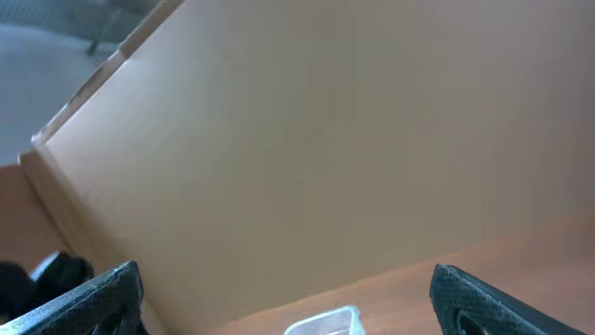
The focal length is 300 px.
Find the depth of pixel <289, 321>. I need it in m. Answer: Roughly 0.723 m.
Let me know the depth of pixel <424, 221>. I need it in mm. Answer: It's about 620 mm away.
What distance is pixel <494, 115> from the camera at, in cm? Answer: 52.4 cm, roughly.
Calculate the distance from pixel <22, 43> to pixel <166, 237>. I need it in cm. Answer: The distance is about 305.5 cm.
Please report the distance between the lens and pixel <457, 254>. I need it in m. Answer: 0.611 m or so.
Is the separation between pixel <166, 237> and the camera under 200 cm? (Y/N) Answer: Y
